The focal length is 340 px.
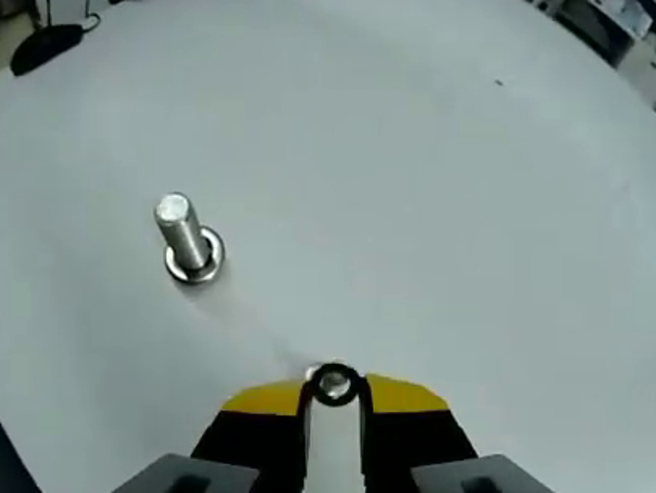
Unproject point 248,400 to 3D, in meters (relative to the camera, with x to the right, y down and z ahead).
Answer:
(-0.023, 0.045, 0.092)

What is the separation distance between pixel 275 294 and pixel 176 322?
62mm

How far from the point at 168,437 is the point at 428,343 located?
0.542ft

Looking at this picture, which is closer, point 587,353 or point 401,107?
point 587,353

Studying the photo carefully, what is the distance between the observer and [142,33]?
0.310 m

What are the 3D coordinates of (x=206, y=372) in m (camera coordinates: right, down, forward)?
(-0.068, 0.072, 0.176)

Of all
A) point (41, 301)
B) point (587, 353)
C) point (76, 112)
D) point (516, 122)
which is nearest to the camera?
point (41, 301)

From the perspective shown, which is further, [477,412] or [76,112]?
[76,112]

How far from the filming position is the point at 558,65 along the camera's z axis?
1.486 ft

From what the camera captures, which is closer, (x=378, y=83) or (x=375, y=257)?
(x=375, y=257)

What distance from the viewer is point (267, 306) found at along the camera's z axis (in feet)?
0.654

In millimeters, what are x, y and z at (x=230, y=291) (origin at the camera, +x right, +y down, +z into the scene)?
(-58, 28, 199)

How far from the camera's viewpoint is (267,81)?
0.288 metres

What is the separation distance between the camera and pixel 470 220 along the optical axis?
0.252 metres

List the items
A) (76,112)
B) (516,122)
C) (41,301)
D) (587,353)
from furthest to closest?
1. (516,122)
2. (76,112)
3. (587,353)
4. (41,301)

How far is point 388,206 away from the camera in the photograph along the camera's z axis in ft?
0.803

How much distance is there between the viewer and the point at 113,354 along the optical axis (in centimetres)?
16.8

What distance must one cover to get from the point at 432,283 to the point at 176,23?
0.405 metres

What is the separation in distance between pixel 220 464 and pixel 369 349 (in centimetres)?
14.3

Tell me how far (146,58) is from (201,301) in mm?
275

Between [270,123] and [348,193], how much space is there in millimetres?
89

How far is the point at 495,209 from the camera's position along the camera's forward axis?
0.262m

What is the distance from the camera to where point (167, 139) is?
0.242m
